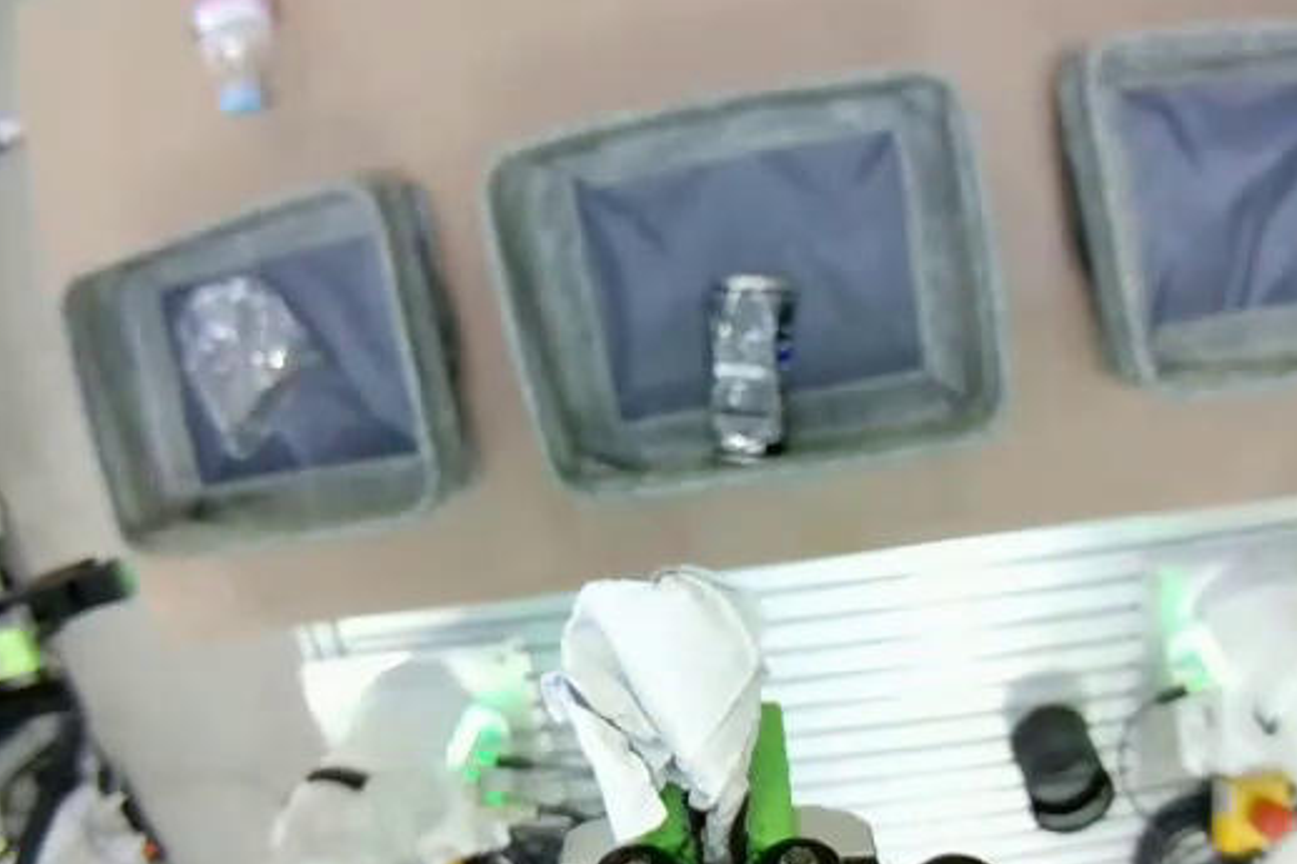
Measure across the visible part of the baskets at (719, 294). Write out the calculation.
Real span ≈ 28.7 cm
Edges: (511, 333), (991, 244)
Apparent span = √((991 - 511)² + (333 - 244)²) = 488 px
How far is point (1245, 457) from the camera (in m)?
0.581
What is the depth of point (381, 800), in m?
0.709
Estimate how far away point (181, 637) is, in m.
0.733
